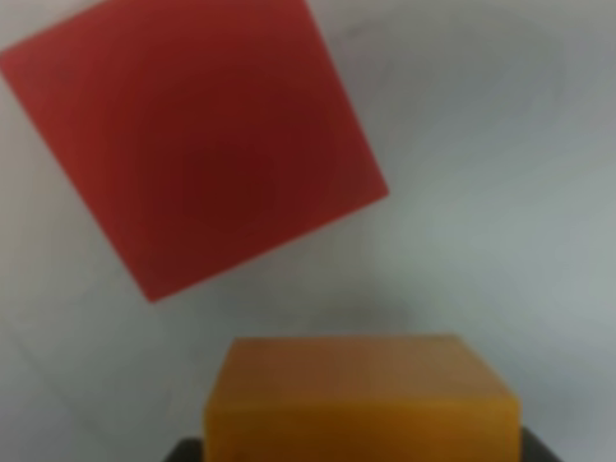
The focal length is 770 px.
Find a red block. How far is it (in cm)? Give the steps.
Pixel: (185, 143)
Edge pixels: (69, 178), (330, 57)
Span in the image = √((330 − 69)² + (178 − 57)²) = 288 px
True span ≈ 4.0 cm
Depth = focal length × true span / span in the image = 770 × 4.0 / 288 = 10.7 cm
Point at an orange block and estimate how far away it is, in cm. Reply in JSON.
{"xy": [360, 449], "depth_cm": 10.1}
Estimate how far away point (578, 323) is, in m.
0.18
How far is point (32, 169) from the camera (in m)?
0.14
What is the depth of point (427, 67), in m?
0.15
